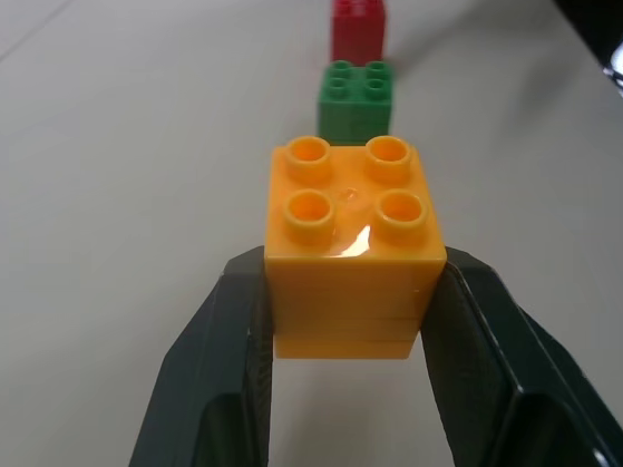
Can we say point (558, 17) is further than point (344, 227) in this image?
Yes

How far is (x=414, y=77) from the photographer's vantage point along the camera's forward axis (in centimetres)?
24.9

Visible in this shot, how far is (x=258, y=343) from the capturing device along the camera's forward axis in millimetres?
68

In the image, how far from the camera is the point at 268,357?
0.077m

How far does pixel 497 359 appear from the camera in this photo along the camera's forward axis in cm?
6.3

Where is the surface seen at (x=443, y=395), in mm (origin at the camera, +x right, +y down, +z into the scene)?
(24, 30, 81)

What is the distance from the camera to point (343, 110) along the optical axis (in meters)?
0.183

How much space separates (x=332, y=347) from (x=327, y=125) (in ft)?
0.386

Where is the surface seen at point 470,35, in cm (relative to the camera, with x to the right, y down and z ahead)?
(10.2, -12.8, 28.2)

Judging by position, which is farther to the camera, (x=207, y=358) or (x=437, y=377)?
(x=437, y=377)

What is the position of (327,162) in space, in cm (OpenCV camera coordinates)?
(0.3, -1.4, 8.9)

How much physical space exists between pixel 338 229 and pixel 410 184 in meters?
0.019

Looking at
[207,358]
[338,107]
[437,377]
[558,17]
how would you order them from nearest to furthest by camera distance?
[207,358] → [437,377] → [338,107] → [558,17]

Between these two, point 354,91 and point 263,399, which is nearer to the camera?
point 263,399

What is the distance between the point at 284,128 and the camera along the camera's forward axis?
0.222 meters

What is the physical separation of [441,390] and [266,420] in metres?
0.032

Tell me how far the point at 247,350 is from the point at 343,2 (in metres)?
0.225

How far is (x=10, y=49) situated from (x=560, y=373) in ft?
1.240

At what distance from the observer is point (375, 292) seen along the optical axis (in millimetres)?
84

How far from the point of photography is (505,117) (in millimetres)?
223

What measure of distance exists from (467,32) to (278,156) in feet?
0.797

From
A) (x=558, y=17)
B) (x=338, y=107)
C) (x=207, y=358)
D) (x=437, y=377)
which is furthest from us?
(x=558, y=17)

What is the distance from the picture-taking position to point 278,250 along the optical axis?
7.9 centimetres
